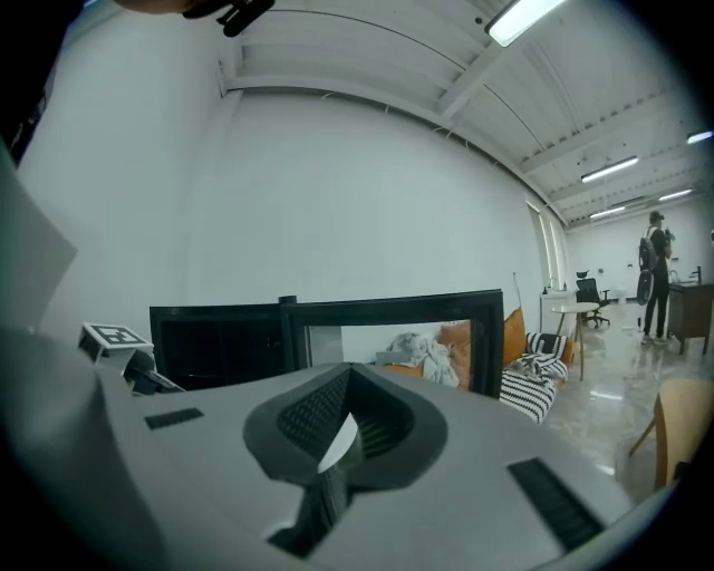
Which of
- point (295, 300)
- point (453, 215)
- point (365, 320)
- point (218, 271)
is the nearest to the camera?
point (365, 320)

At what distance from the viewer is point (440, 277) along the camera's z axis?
1.089 meters

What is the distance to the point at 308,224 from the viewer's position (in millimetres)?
853

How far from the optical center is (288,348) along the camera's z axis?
0.288m

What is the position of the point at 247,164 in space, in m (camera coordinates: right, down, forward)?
(-0.637, -0.701, 0.769)

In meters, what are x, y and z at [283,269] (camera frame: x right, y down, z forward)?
(-0.354, -0.070, 0.798)

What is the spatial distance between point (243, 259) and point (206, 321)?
54.3cm

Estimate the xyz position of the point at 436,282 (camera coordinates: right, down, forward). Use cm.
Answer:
(55.1, -0.4, 107.5)

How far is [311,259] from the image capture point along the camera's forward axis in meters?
0.844

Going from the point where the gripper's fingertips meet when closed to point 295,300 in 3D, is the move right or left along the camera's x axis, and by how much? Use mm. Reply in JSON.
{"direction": "left", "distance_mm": 111}

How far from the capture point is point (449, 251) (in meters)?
1.136

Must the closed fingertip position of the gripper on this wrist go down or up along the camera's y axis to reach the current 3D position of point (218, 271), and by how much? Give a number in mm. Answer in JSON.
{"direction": "up", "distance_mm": 111}

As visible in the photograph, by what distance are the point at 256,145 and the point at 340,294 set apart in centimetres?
107.9

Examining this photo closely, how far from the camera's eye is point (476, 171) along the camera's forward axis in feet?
4.667

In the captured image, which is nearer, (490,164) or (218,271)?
(218,271)

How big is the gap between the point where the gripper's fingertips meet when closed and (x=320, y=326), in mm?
184

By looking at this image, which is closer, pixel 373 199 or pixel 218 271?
pixel 218 271

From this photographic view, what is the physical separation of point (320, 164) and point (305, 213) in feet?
1.191

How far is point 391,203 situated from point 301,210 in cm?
56.2

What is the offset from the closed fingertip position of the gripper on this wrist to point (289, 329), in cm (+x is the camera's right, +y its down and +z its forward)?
(-11.3, 3.1, 18.3)

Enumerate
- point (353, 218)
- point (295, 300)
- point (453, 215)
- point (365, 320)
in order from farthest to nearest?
point (453, 215)
point (353, 218)
point (295, 300)
point (365, 320)

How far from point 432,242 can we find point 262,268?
1061 mm

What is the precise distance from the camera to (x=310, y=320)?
284 millimetres

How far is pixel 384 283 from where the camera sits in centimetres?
95.4

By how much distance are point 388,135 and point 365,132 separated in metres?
0.210

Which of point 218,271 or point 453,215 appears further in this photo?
point 453,215

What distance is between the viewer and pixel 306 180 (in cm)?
86.9
